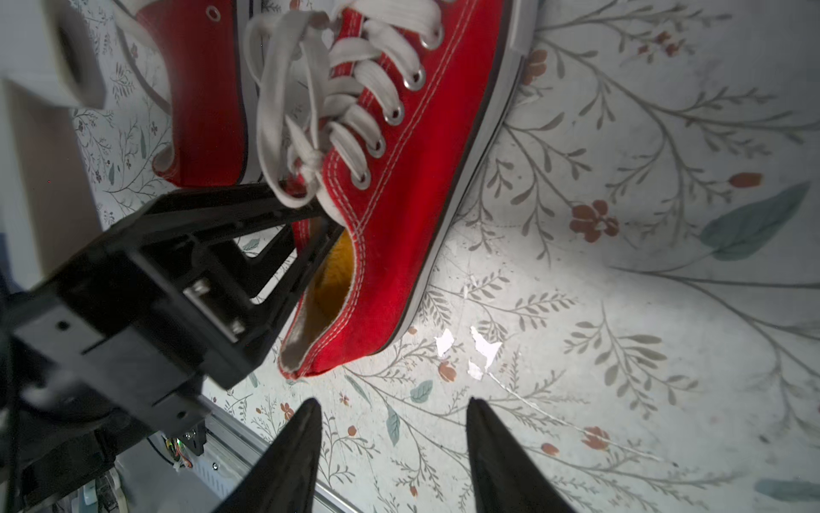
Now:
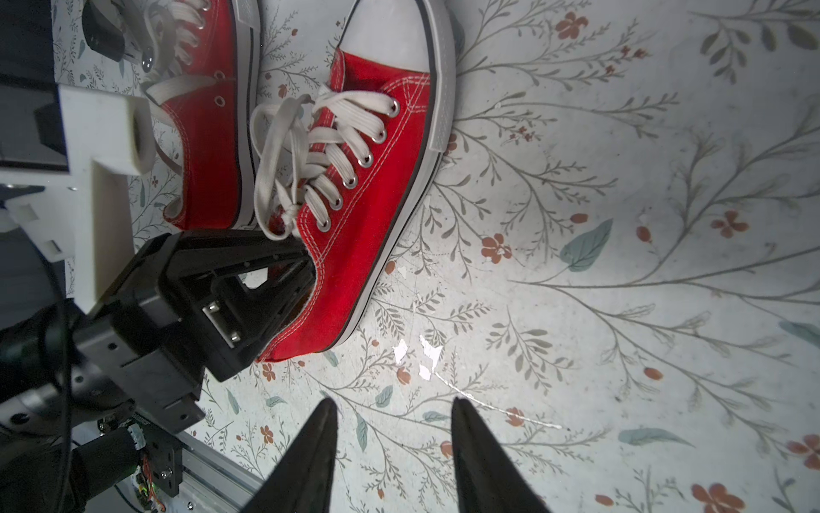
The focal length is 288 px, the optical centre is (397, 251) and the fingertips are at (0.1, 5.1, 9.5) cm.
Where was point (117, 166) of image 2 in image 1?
[46, 90]
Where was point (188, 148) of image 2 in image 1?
[175, 77]
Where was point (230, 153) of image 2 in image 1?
[231, 84]
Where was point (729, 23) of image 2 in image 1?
out of view
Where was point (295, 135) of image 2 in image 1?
[309, 48]
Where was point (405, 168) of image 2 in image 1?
[473, 88]
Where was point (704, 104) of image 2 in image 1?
out of view
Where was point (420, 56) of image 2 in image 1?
out of view
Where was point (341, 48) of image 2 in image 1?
out of view
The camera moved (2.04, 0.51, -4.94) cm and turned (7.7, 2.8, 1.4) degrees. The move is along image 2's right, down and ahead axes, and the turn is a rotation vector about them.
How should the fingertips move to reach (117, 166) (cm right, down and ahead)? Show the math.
Same point in image 1: (46, 90)
Lens distortion: small
Corrected for the turn = (46, 90) rotated by (-7.7, -2.8, -1.4) degrees = (30, 138)
Shift in x = 30 - 117 = -87 px
Pixels from centre = 30 - 397 = -367 px
Depth = (focal length * move right - pixels from centre * move ahead) / shift = (288 * 2.04 - (-367) * (-4.94)) / (-87) = (587.52 - 1812.98) / (-87) = -1225.46 / (-87) = 14.1 cm
Right of the camera ≈ -13.8 cm
Down from the camera ≈ -3.9 cm
From the fingertips = (right, down, depth) - fingertips = (-13.8, -3.9, 14.1) - (0.1, 5.1, 9.5) = (-13.9, -9.0, 4.6) cm
Would closing now pinch that exact spot? no
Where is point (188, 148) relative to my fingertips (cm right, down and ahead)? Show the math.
Same point in image 1: (175, 77)
Lens distortion: small
Corrected for the turn = (175, 77) rotated by (-7.7, -2.8, -1.4) degrees = (164, 126)
Shift in x = 164 - 188 = -24 px
Pixels from centre = 164 - 397 = -233 px
Depth = (focal length * move right - pixels from centre * move ahead) / shift = (288 * 2.04 - (-233) * (-4.94)) / (-24) = (587.52 - 1151.02) / (-24) = -563.5 / (-24) = 23.5 cm
Right of the camera ≈ -17.1 cm
Down from the camera ≈ -7.8 cm
From the fingertips = (right, down, depth) - fingertips = (-17.1, -7.8, 23.5) - (0.1, 5.1, 9.5) = (-17.2, -12.9, 14.0) cm
Would closing now pinch that exact spot? no
